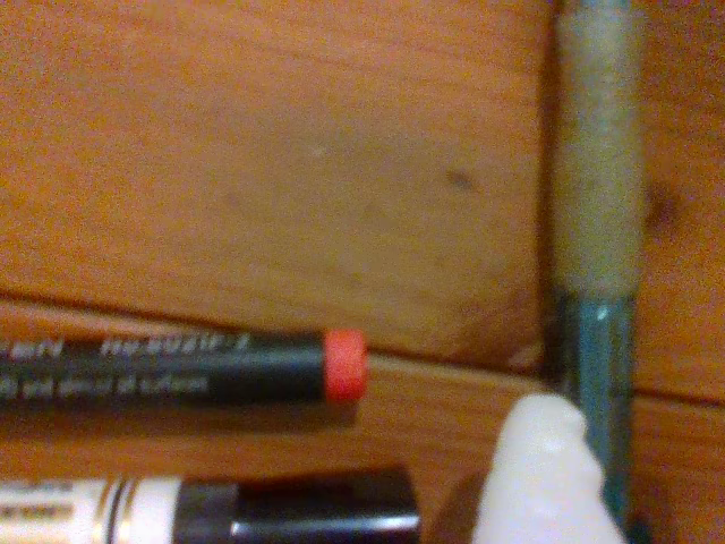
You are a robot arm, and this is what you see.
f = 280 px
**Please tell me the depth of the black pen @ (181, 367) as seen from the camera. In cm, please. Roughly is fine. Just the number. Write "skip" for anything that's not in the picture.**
8

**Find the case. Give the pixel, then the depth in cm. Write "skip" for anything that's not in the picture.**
skip

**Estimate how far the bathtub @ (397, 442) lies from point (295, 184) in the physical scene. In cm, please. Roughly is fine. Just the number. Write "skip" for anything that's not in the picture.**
skip

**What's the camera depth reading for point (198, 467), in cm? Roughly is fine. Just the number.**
9

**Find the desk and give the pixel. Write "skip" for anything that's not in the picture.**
(283, 171)

